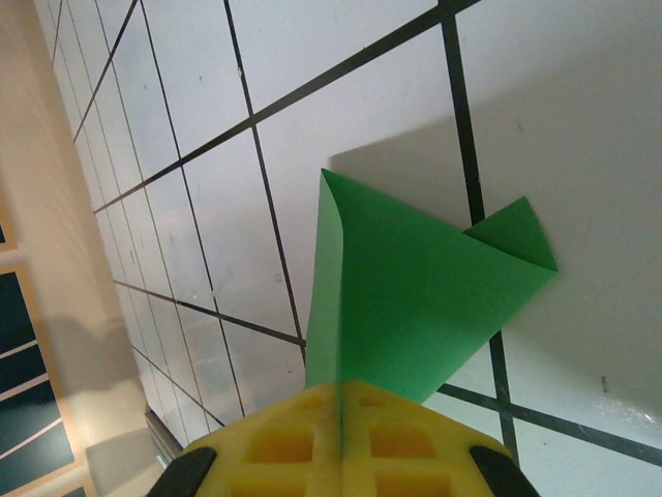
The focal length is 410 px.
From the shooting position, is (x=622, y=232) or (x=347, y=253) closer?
(x=622, y=232)

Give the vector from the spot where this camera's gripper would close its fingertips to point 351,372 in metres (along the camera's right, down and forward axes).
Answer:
(0.004, -0.001, 0.020)

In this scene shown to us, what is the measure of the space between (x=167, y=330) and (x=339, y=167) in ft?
1.072

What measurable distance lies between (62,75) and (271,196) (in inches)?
19.15

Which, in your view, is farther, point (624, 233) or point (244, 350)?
point (244, 350)

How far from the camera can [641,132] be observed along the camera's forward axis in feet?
0.232

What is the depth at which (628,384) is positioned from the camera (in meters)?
0.083

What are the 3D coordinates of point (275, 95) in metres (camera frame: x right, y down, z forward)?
(-0.021, -0.060, 0.155)

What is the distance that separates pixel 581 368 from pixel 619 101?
0.181ft

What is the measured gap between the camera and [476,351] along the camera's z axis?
108 mm

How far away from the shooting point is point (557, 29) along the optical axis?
0.077 metres

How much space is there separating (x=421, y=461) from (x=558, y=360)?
5.2 cm

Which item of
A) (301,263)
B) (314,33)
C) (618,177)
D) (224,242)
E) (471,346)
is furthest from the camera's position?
(224,242)

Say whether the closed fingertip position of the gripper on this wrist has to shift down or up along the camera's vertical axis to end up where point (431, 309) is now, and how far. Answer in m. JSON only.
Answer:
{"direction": "up", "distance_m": 0.020}

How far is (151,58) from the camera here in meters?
0.249

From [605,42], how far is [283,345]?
0.563 ft

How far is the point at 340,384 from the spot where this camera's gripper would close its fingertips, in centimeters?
0.9

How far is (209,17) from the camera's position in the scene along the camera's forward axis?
18.0cm

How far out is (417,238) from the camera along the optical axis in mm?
106

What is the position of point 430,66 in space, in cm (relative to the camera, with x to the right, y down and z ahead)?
(2.5, -4.6, 10.0)

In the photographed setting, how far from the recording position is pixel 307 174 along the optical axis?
152 millimetres

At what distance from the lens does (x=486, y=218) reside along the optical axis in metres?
0.098

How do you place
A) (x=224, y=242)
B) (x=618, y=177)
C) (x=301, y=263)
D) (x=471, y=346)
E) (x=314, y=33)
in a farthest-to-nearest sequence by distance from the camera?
(x=224, y=242), (x=301, y=263), (x=314, y=33), (x=471, y=346), (x=618, y=177)

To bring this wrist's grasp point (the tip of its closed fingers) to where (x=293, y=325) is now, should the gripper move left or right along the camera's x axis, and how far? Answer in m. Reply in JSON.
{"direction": "left", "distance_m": 0.019}

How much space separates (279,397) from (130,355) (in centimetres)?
54.1

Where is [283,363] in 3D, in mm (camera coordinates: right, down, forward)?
(-24, 57, 209)

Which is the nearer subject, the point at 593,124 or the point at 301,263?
the point at 593,124
